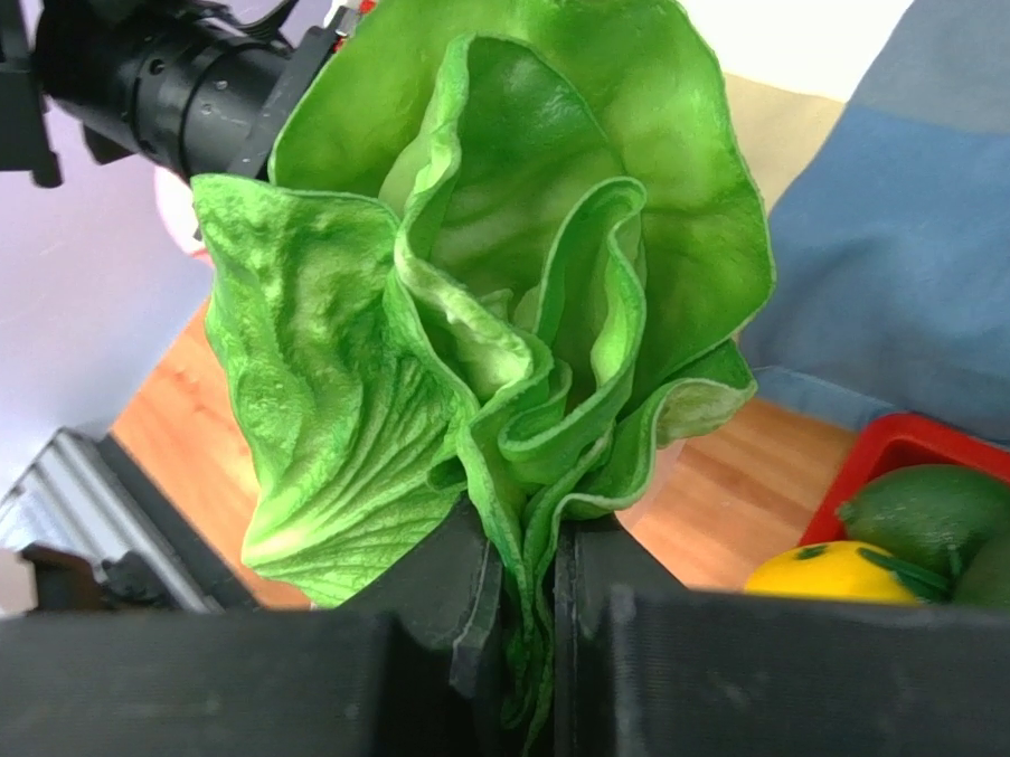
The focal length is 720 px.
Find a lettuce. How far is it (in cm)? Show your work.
Position in the image: (491, 258)
Endpoints: (193, 188), (674, 440)
Apparent size = sqrt((674 - 193)**2 + (440 - 188)**2) = 543 px
True size ~ 9.2 cm
Distance from the camera = focal length * true size / apparent size = 720 * 9.2 / 543 = 12.2 cm
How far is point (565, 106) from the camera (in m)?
0.11
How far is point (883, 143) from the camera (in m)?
0.32
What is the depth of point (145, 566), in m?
0.62
